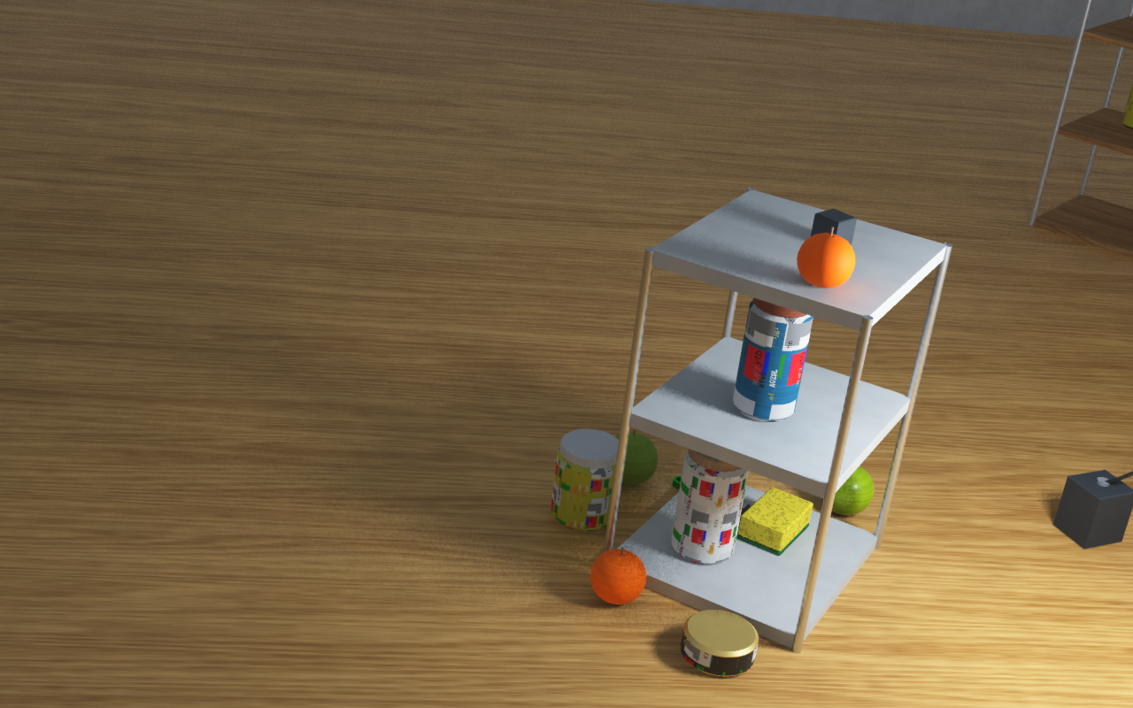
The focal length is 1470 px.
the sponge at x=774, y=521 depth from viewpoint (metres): 1.8
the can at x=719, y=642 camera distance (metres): 1.6
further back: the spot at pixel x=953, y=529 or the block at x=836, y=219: spot at pixel x=953, y=529
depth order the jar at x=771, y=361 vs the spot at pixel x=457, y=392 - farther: spot at pixel x=457, y=392
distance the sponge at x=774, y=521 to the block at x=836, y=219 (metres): 0.4
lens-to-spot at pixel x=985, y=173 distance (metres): 3.4
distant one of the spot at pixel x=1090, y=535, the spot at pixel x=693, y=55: spot at pixel x=693, y=55
